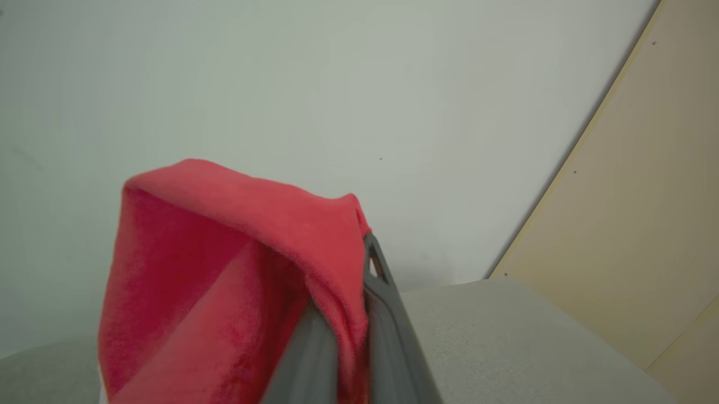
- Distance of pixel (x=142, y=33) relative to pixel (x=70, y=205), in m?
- 0.231 m.
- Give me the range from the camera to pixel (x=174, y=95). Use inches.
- 12.7 in.
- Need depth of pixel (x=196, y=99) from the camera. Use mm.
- 333 mm.
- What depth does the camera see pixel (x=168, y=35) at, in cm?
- 29.2 cm.
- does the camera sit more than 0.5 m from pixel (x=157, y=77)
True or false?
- False.
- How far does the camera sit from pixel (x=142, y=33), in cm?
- 28.2 cm.
